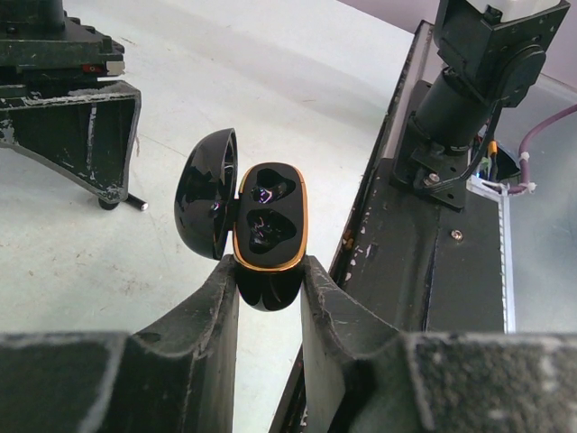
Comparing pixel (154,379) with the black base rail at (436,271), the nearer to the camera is pixel (154,379).
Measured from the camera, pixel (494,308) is 29 cm away.
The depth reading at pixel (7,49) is 15 cm.
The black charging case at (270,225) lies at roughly 12 cm from the camera.
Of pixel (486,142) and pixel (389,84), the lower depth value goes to pixel (486,142).
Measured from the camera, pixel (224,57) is 41 cm away.
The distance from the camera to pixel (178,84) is 36 cm.
